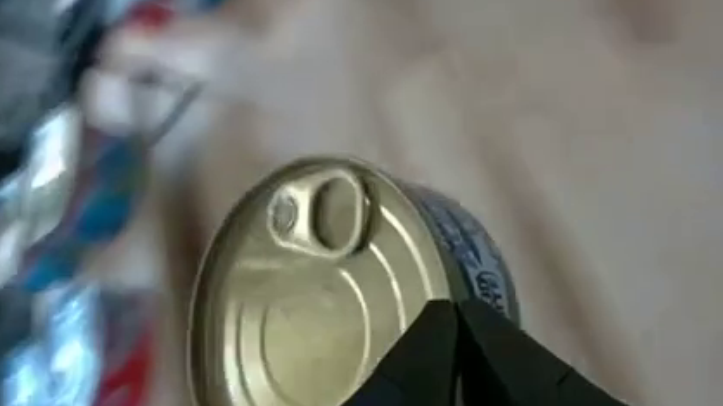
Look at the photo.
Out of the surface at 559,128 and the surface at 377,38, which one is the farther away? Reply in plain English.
As for the surface at 559,128 and the surface at 377,38, the farther away is the surface at 377,38.
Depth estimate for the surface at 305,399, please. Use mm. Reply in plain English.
The z-distance from the camera to the surface at 305,399 is 125 millimetres.
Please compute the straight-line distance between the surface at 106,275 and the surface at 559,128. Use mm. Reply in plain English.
Between the surface at 106,275 and the surface at 559,128, the distance is 312 millimetres.
